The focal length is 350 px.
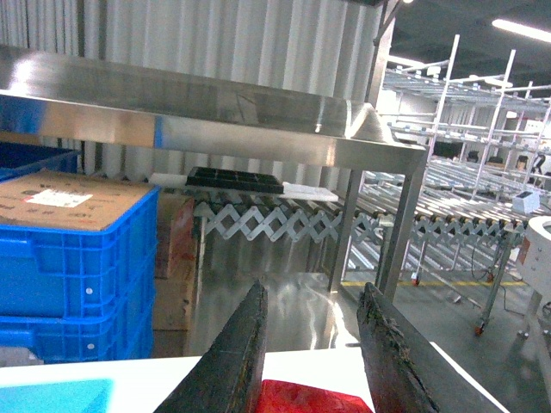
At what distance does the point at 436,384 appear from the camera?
63mm

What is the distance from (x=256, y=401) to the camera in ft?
0.31

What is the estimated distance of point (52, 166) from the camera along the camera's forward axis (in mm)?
1077

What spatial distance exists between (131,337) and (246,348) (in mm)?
823

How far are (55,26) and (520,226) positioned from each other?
2.87m

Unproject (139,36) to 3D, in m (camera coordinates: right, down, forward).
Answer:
(-0.790, -0.997, 1.885)

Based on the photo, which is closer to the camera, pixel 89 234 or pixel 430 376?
pixel 430 376

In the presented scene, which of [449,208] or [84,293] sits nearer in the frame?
[84,293]

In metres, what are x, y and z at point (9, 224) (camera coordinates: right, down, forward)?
(-0.424, 0.012, 0.533)

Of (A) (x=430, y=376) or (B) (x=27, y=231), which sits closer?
(A) (x=430, y=376)

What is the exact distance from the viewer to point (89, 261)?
1.841 feet

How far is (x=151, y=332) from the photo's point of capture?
993mm

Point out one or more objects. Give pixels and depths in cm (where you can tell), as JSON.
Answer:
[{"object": "shelf", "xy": [216, 120]}, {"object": "red block", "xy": [306, 400], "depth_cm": 8.8}]

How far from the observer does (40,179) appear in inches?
32.23

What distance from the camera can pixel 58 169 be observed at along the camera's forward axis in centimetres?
112.8

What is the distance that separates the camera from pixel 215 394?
0.202 feet

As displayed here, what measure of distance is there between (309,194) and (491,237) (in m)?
1.15

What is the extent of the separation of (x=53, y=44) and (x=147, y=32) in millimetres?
496
